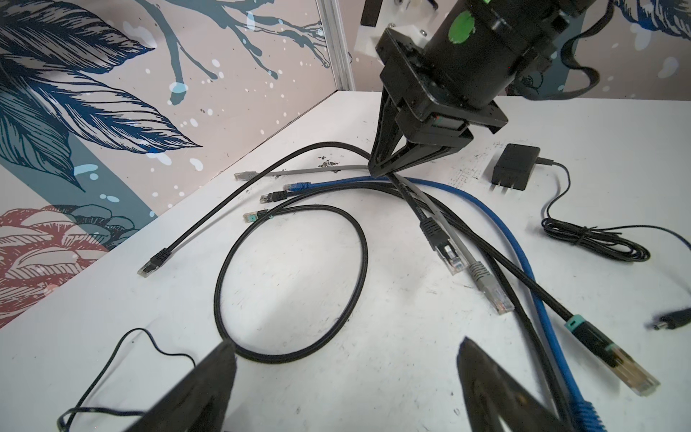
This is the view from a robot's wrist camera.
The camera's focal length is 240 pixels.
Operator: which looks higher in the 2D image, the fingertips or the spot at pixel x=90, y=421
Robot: the fingertips
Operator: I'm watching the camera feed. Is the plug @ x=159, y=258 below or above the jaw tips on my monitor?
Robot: above
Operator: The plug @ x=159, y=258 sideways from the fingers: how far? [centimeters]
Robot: 24.8 left
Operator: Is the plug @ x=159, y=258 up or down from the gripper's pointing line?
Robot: down
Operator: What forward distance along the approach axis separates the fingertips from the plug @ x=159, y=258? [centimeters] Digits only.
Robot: 20.9
